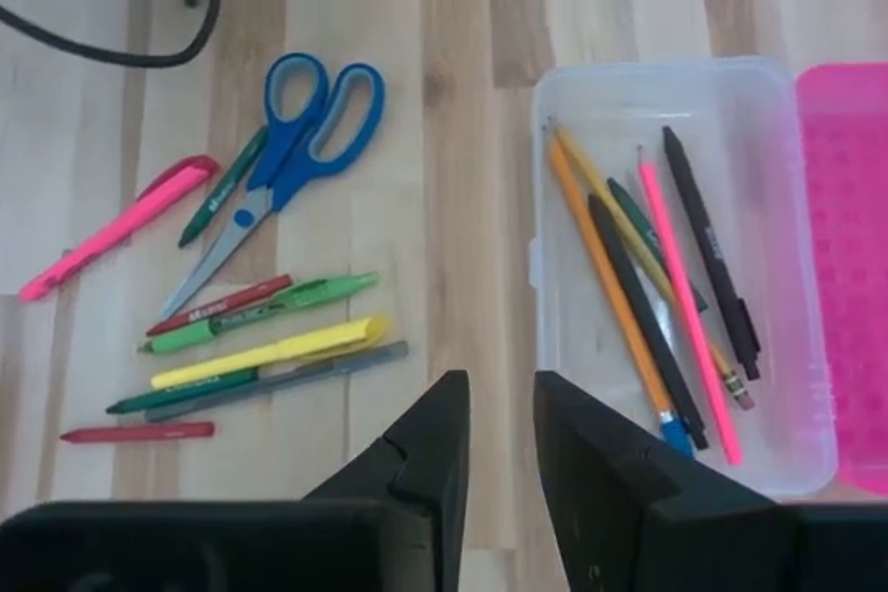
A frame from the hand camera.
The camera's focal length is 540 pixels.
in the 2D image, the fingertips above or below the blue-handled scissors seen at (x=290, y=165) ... below
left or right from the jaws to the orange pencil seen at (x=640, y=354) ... right
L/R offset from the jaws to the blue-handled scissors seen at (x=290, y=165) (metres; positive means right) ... -0.105
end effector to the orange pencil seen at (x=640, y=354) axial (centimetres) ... 15.6
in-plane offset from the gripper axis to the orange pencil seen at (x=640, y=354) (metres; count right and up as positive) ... (0.089, -0.069)
